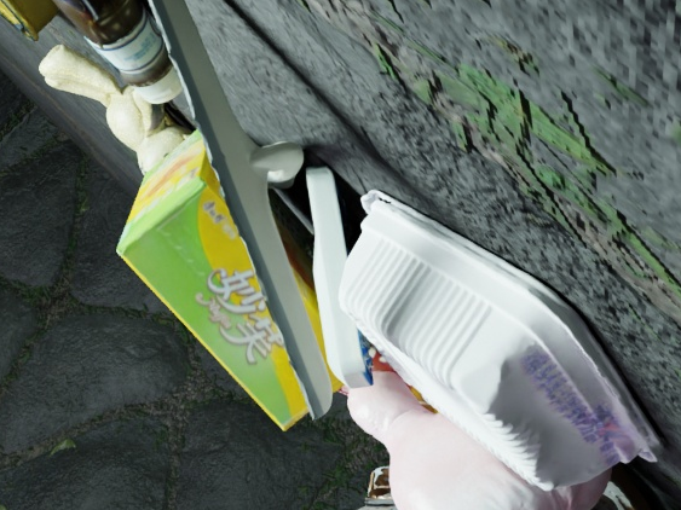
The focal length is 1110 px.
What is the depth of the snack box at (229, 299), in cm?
75.1
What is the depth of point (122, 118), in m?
0.919
